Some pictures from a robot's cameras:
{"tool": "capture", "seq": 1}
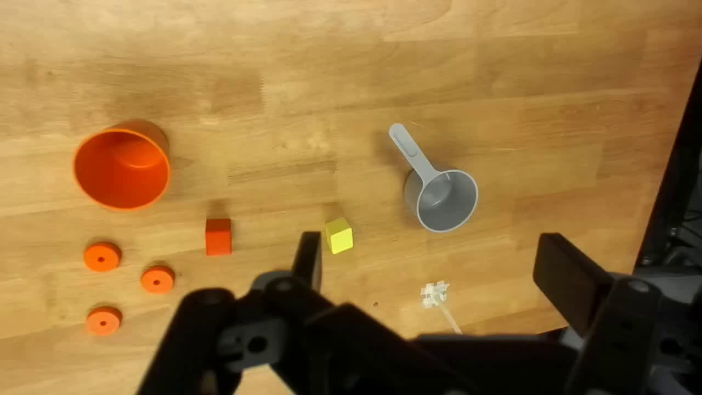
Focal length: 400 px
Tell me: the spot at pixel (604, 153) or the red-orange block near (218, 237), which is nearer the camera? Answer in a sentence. Of the spot at pixel (604, 153) and the red-orange block near (218, 237), the one in front from the camera's view is the red-orange block near (218, 237).
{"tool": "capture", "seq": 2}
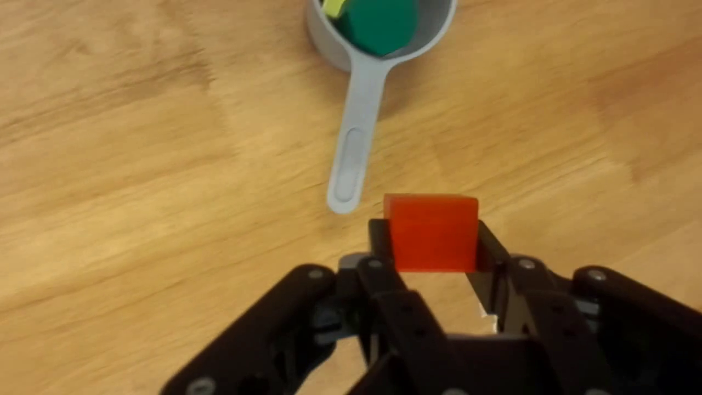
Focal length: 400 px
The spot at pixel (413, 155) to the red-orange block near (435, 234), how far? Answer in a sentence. Between the spot at pixel (413, 155) and the red-orange block near (435, 234), the distance is 143 mm.
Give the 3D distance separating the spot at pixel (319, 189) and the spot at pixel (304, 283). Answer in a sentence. A straight line from the spot at pixel (319, 189) to the spot at pixel (304, 283) would be 166 mm long.
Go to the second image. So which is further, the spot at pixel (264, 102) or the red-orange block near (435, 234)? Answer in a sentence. Between the red-orange block near (435, 234) and the spot at pixel (264, 102), the one that lies farther from the camera is the spot at pixel (264, 102).
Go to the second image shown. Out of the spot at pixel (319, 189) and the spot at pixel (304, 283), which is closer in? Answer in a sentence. Depth-wise, of the spot at pixel (319, 189) and the spot at pixel (304, 283), the nearer is the spot at pixel (304, 283).
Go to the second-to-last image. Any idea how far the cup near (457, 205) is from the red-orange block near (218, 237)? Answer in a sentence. A string stretched from the cup near (457, 205) to the red-orange block near (218, 237) would measure 304 mm.
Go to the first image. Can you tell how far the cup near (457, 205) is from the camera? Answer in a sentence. The cup near (457, 205) appears at a camera distance of 534 mm.
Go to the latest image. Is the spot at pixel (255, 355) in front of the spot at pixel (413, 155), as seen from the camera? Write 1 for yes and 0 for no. 1
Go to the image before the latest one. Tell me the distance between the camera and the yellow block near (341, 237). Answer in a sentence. The range from the camera to the yellow block near (341, 237) is 508 mm.
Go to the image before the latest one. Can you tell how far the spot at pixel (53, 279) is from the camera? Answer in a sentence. Relative to the camera, the spot at pixel (53, 279) sits at a depth of 460 mm.
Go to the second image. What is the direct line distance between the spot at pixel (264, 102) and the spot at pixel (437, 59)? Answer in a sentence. From the spot at pixel (264, 102) to the spot at pixel (437, 59) it is 129 mm.
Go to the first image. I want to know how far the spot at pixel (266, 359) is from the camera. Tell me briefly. The depth of the spot at pixel (266, 359) is 116 mm.
